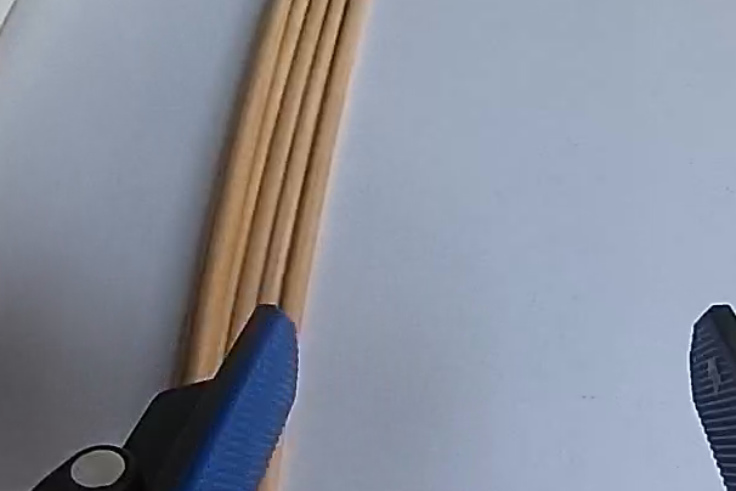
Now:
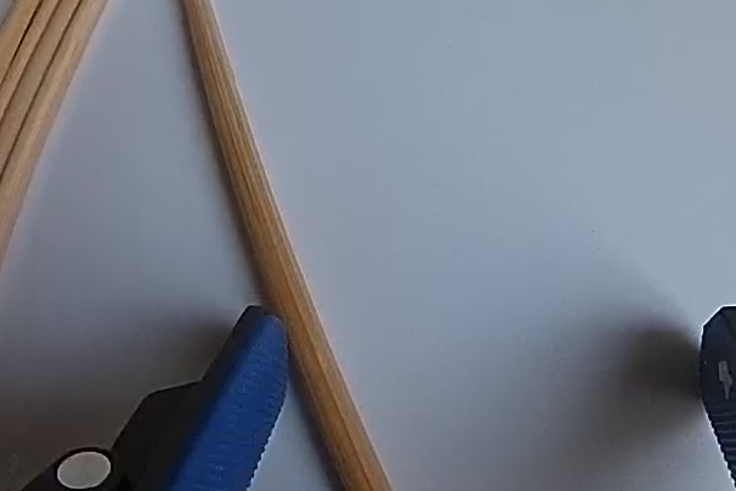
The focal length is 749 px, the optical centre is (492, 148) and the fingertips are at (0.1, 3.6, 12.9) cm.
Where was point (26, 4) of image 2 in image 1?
[279, 30]
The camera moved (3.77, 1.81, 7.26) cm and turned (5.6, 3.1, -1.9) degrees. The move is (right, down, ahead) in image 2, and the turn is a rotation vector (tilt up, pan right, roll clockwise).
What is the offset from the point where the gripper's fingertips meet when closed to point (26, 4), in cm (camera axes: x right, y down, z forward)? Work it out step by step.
Same point in image 1: (279, 30)
Lens distortion: too large to triangulate
Depth by eye ≈ 16.8 cm
Right of the camera ≈ -12.4 cm
Down from the camera ≈ -3.8 cm
Offset = (right, down, depth) - fingertips = (-12.4, -3.8, 16.8) - (0.1, 3.6, 12.9) = (-12.5, -7.4, 3.9) cm
Between the fingers? no
